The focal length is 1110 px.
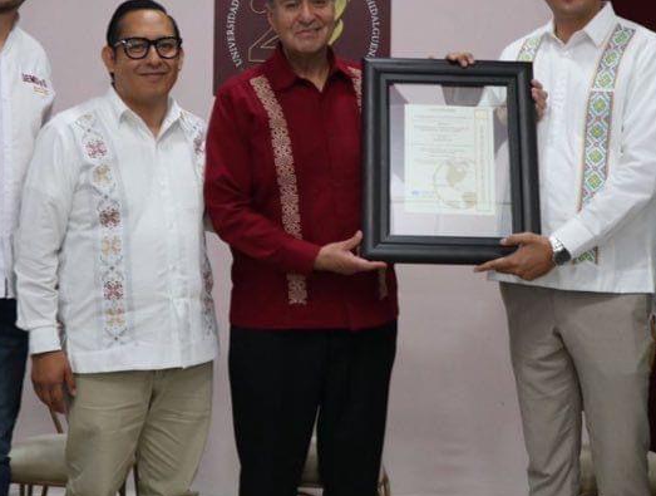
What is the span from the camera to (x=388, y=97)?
2750 millimetres

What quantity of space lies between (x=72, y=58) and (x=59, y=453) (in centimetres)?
172

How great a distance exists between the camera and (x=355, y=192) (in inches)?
110

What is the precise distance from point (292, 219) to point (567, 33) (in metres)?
0.89

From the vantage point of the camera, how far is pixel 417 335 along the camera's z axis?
14.2ft

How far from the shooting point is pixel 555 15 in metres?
2.95

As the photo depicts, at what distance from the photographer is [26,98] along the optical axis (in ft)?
9.52

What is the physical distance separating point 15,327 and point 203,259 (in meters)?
0.54

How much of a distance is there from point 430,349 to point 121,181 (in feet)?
6.23

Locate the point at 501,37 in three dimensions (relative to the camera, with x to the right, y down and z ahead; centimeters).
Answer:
(67, -81, 429)

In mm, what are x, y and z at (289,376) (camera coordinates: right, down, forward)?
(-99, 318, 2806)

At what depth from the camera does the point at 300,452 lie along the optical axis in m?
2.91

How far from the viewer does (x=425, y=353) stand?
433cm

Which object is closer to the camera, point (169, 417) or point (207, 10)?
point (169, 417)

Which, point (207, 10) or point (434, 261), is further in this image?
point (207, 10)

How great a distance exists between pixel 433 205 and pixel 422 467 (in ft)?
6.24

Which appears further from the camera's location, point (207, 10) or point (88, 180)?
point (207, 10)

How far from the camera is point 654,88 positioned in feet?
9.29

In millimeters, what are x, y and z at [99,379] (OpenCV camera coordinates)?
(-576, 332, 2798)

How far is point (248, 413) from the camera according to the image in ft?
9.41

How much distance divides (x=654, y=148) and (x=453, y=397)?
1780mm
